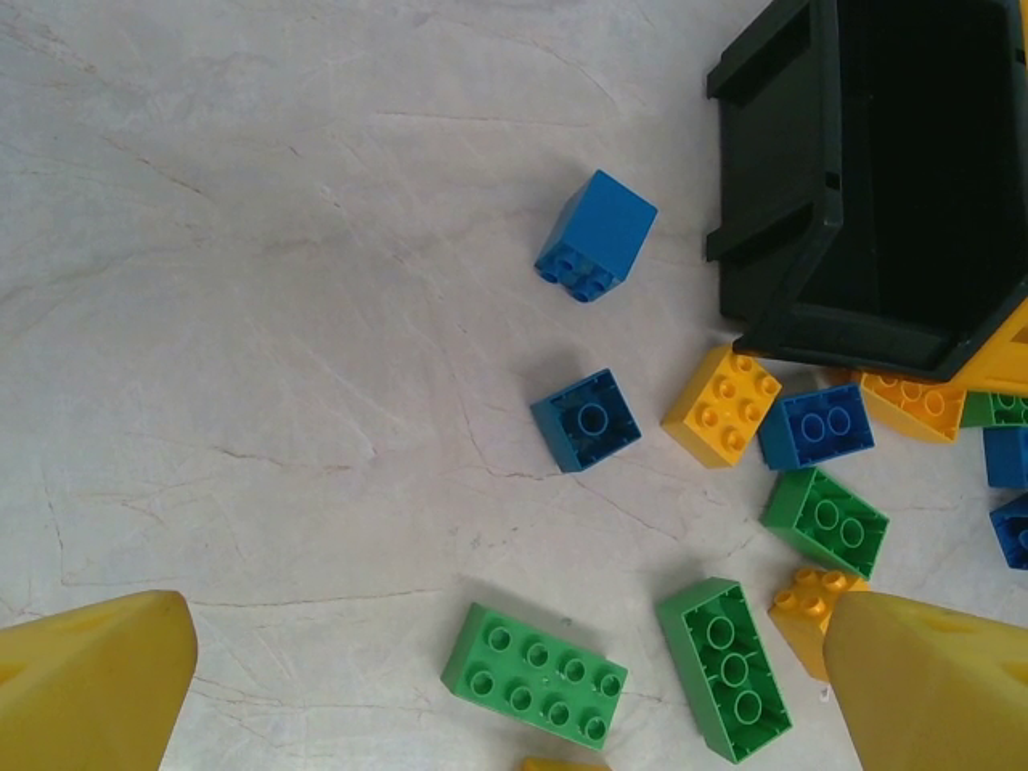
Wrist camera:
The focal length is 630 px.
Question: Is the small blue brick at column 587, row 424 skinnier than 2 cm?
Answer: nope

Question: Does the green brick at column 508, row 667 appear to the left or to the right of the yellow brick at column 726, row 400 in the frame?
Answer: left

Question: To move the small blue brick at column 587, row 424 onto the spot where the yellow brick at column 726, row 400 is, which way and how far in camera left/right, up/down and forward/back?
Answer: right 6.2 cm, then up 1.0 cm, then forward 1.0 cm

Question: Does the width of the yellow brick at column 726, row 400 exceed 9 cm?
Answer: nope

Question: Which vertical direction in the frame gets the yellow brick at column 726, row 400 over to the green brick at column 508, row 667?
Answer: down

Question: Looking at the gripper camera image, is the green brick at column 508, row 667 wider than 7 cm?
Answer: nope

